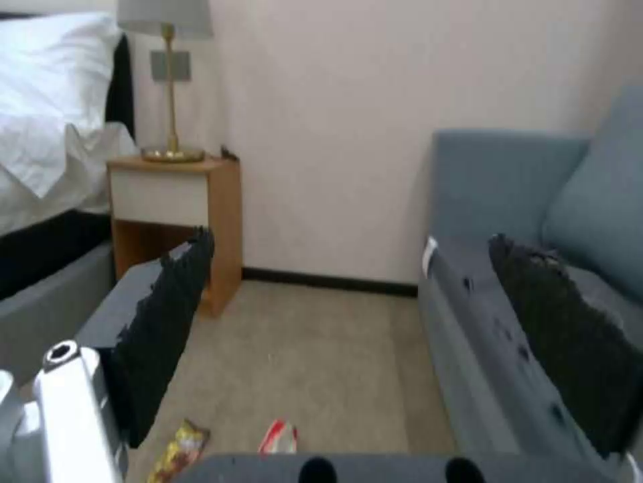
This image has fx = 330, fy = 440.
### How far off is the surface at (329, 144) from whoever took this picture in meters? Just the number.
1.40

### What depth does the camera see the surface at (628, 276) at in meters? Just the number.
0.78

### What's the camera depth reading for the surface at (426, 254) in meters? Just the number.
1.09

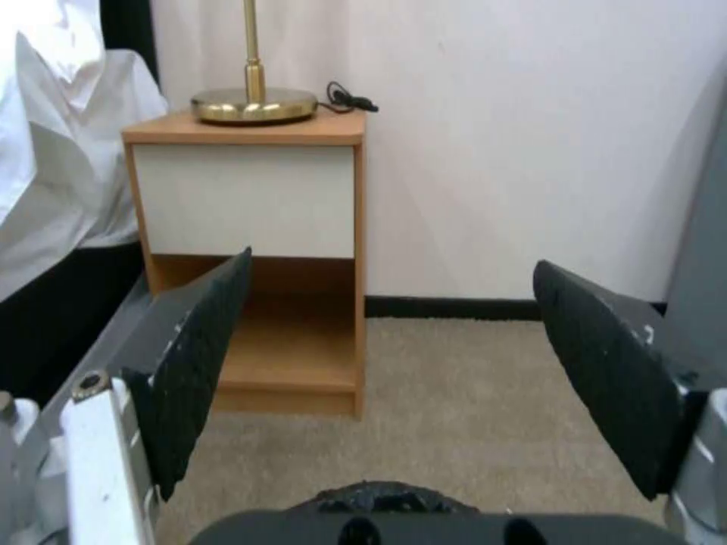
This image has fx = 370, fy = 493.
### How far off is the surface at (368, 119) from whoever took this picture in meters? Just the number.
0.89

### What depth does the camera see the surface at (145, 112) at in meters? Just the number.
0.78

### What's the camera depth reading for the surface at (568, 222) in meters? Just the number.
0.95

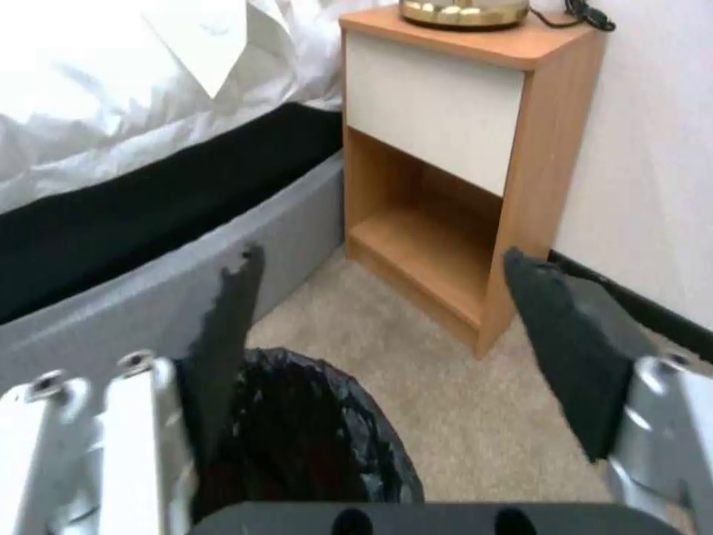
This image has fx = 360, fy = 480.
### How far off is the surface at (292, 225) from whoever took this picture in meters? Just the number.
0.78

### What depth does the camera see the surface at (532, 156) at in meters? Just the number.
0.59

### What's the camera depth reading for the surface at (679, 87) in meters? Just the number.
0.63

